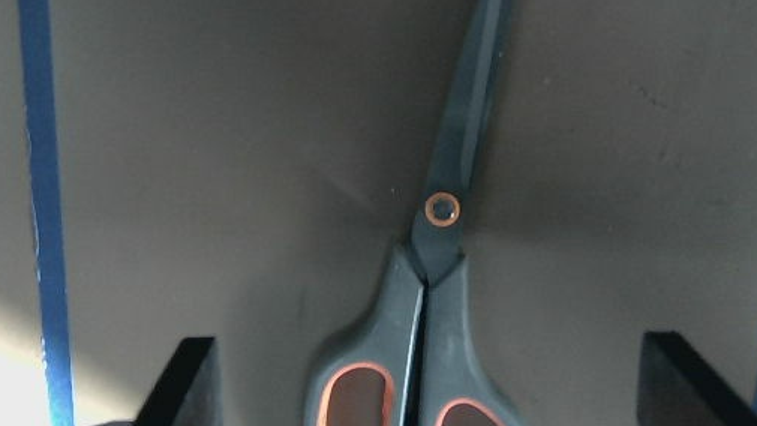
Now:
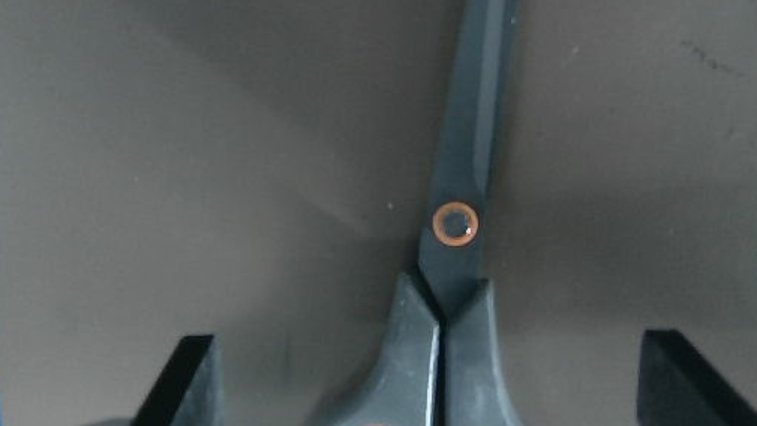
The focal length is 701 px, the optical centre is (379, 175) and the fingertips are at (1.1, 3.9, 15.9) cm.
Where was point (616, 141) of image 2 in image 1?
[573, 154]
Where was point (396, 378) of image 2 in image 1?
[386, 326]
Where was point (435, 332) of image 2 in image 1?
[420, 292]
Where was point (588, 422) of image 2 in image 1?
[534, 372]
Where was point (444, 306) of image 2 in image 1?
[428, 272]
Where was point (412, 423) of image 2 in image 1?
[396, 362]
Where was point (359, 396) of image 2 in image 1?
[356, 338]
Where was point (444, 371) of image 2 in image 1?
[424, 323]
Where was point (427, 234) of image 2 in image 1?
[420, 215]
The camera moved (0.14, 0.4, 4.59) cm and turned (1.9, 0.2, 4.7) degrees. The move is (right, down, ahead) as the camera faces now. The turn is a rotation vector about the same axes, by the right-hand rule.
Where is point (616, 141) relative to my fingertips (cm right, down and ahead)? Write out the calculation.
Same point in image 1: (573, 154)
Lens distortion: small
Without the rotation = (573, 154) rotated by (-1.9, -0.2, -4.7) degrees = (569, 162)
Shift in x = 569 − 616 = -47 px
Pixels from centre = 569 − 379 = 190 px
Depth = (focal length × move right − pixels from centre × move ahead) / shift = (701 × 0.14 − 190 × 4.59) / (-47) = (98.14 − 872.1) / (-47) = -773.96 / (-47) = 16.5 cm
Right of the camera = (x − centre x) × depth / focal length = (616 − 379) × 16.5 / 701 = 5.6 cm
Down from the camera = (y − centre y) × depth / focal length = (141 − 175) × 16.5 / 701 = -0.8 cm
From the fingertips = (right, down, depth) − fingertips = (5.6, -0.8, 16.5) − (1.1, 3.9, 15.9) = (4.5, -4.7, 0.6) cm
Between the fingers? no
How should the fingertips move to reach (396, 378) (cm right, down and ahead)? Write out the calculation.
Same point in image 1: (386, 326)
Lens distortion: small
Without the rotation = (386, 326) rotated by (-1.9, -0.2, -4.7) degrees = (397, 349)
Shift in y = 349 − 378 = -29 px
Pixels from centre = 349 − 175 = 174 px
Depth = (focal length × move down − pixels from centre × move ahead) / shift = (701 × 0.4 − 174 × 4.59) / (-29) = (280.4 − 798.66) / (-29) = -518.26 / (-29) = 17.9 cm
Right of the camera = (x − centre x) × depth / focal length = (396 − 379) × 17.9 / 701 = 0.4 cm
Down from the camera = (y − centre y) × depth / focal length = (378 − 175) × 17.9 / 701 = 5.2 cm
From the fingertips = (right, down, depth) − fingertips = (0.4, 5.2, 17.9) − (1.1, 3.9, 15.9) = (-0.7, 1.3, 2.0) cm
Between the fingers? no
